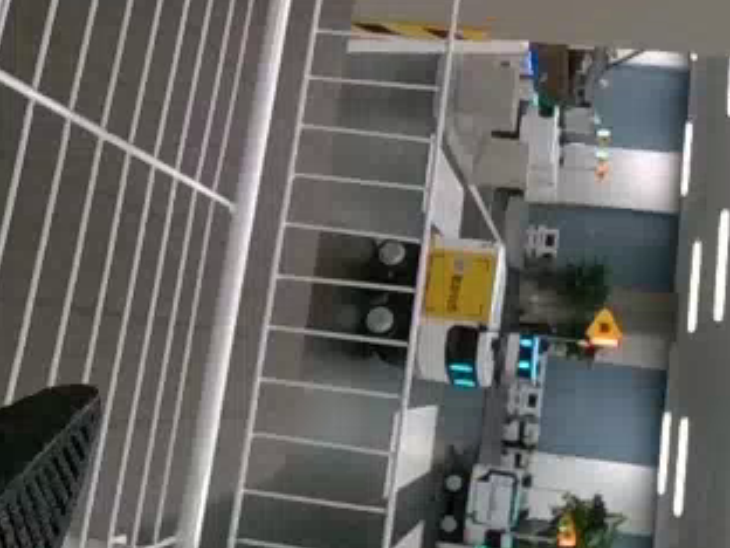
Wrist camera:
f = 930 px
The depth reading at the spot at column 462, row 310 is 4.73 metres.
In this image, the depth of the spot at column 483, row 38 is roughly 2.35 metres.
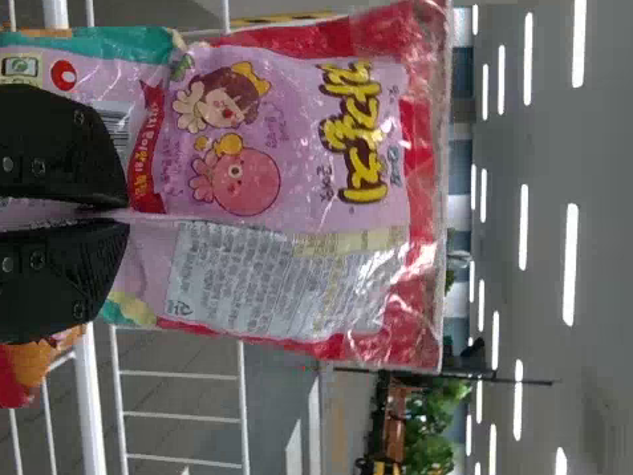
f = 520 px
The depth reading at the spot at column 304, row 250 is 0.20 metres.
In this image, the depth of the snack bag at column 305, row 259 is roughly 0.21 metres.
